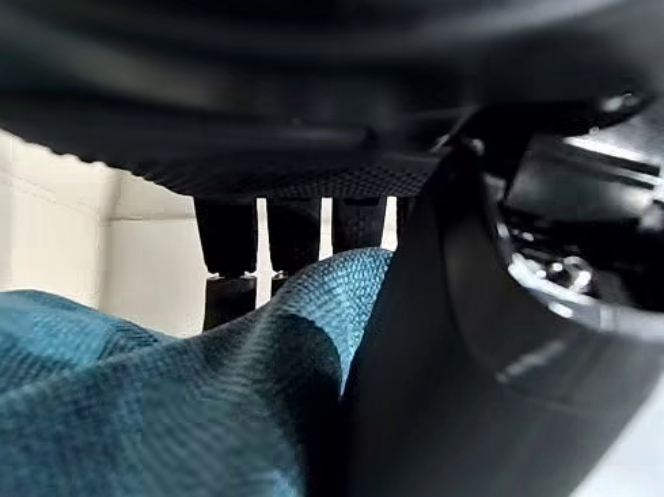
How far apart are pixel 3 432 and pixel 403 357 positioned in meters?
0.062

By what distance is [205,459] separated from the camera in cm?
6.8

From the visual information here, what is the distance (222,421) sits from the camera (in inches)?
2.86

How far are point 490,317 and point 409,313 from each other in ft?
0.045

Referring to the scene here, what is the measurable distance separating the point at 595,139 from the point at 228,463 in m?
0.075

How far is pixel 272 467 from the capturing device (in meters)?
0.069

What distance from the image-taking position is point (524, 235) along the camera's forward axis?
0.211ft

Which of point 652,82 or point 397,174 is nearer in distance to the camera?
point 652,82

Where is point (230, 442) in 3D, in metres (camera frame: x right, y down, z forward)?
(-0.017, 0.033, 0.071)

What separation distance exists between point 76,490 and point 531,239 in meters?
0.078

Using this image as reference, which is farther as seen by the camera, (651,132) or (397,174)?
(397,174)

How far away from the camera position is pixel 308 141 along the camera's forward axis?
6.1 cm

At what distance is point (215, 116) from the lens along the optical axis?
58 mm

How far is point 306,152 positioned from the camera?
65mm

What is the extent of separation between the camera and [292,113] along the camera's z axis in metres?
0.057

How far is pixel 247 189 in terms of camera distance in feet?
0.278

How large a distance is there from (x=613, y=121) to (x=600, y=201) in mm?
11

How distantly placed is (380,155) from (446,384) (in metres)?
0.036

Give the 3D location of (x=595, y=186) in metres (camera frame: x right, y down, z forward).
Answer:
(0.038, -0.009, 0.059)

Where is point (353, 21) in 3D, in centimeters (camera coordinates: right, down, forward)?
(0.3, -2.6, 4.7)
